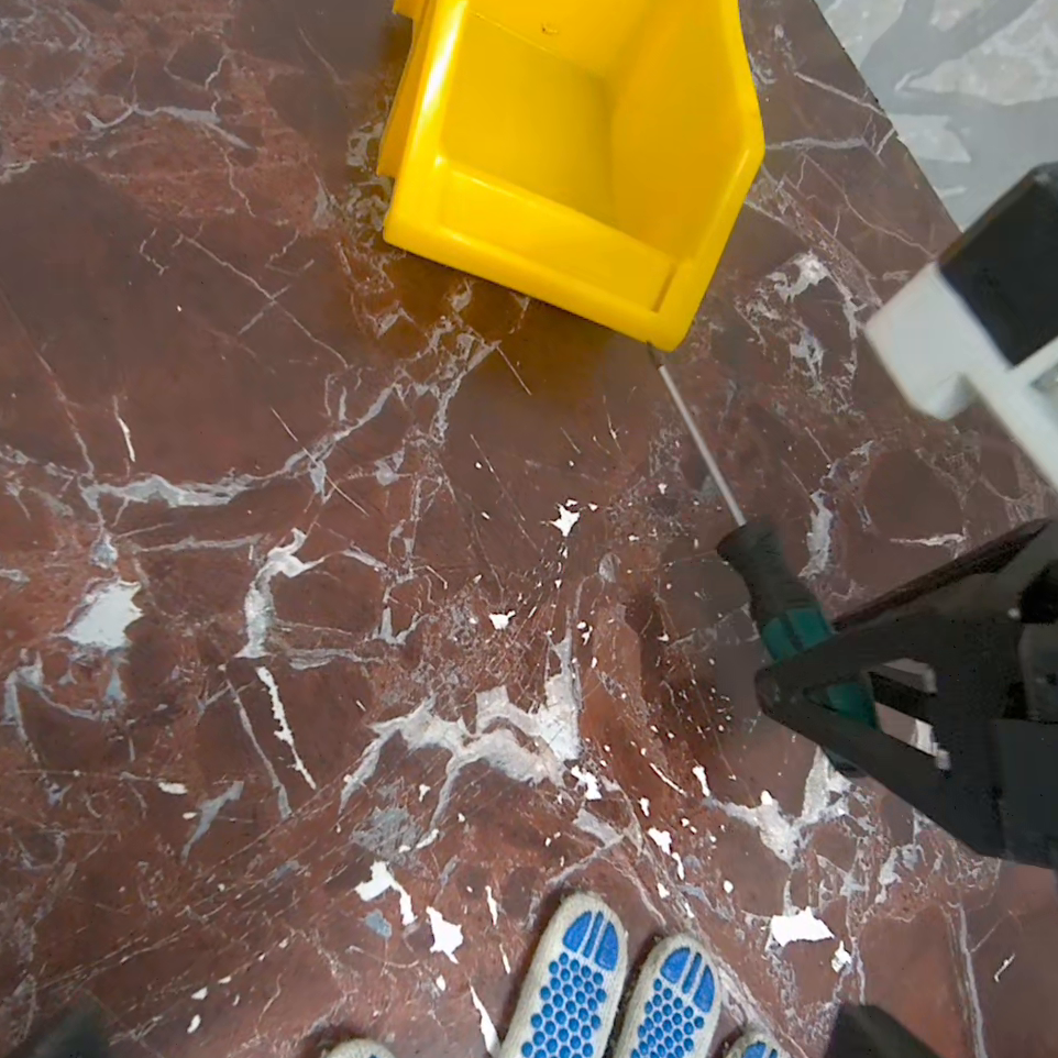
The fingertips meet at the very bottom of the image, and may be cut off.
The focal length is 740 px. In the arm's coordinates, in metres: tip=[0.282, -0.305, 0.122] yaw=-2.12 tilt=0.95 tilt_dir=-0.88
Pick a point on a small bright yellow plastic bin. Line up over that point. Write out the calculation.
Small bright yellow plastic bin: at (557, 263)
Spot straight below the gripper: (291, 1011)
Error right in the image ≈ 0.063 m
Error up in the image ≈ 0.220 m
Image right, in the arm's axes = (cos(yaw), sin(yaw)) = (cos(-2.12), sin(-2.12)) = (-0.522, -0.853)
Image up, in the arm's axes = (-sin(yaw), cos(yaw)) = (0.853, -0.522)
Move = error right * image right + error up * image up = 0.063 * (-0.522, -0.853) + 0.220 * (0.853, -0.522) = (0.155, -0.169) m
Target = tip + move = (0.282, -0.305) + (0.155, -0.169) = (0.437, -0.474) m
Length of the move = sqrt(0.155^2 + (-0.169)^2) = 0.229 m
Lined up to begin with (within 0.02 m)? 0.229 >= 0.02, so no
